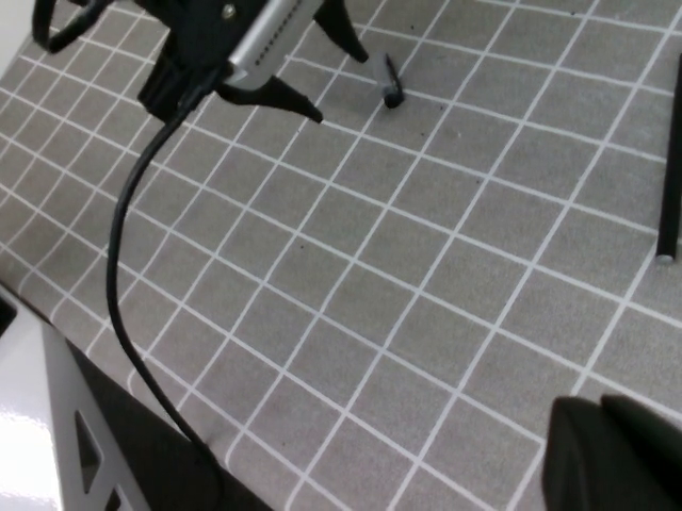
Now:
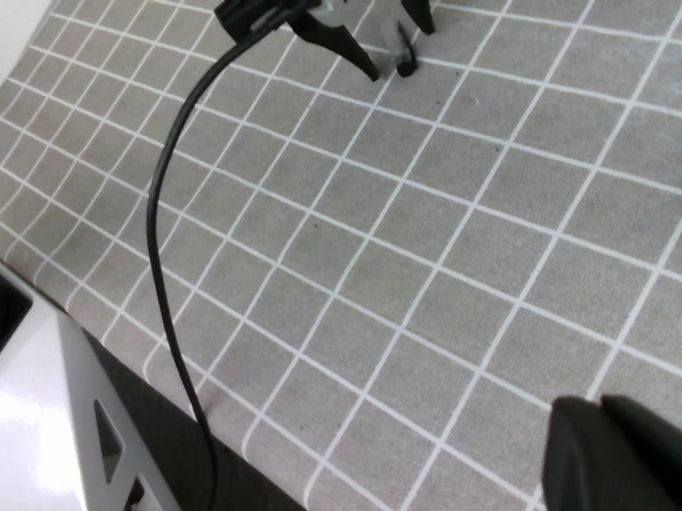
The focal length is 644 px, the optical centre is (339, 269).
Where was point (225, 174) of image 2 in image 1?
[214, 192]
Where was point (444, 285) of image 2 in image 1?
[425, 310]
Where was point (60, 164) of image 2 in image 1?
[47, 175]
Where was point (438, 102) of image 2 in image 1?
[422, 134]
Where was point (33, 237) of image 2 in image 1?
[19, 248]
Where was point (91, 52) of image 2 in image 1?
[81, 66]
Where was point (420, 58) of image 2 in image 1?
[406, 90]
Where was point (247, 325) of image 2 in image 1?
[233, 341]
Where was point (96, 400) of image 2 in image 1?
[77, 411]
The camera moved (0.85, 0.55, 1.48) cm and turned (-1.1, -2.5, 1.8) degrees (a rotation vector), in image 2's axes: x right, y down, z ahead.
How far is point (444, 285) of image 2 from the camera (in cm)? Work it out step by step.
In image 1: (425, 310)
Lens distortion: small
Without the rotation = (425, 310) rotated by (1.1, 2.5, -1.8) degrees = (455, 295)
Parallax in x = 455 - 444 = 11 px
Pixels from centre = 455 - 339 = 116 px
Depth = (focal length * move right - pixels from centre * move ahead) / parallax = (644 * 0.85 - 116 * 1.48) / 11 = (547.4 - 171.68) / 11 = 375.72 / 11 = 34.2 cm
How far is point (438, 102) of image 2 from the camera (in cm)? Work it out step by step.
In image 1: (422, 134)
Lens distortion: small
Without the rotation = (422, 134) rotated by (1.1, 2.5, -1.8) degrees = (447, 117)
Parallax in y = 117 - 102 = 15 px
Pixels from centre = 117 - 269 = -152 px
Depth = (focal length * move down - pixels from centre * move ahead) / parallax = (644 * 0.55 - (-152) * 1.48) / 15 = (354.2 - (-224.96)) / 15 = 579.16 / 15 = 38.6 cm
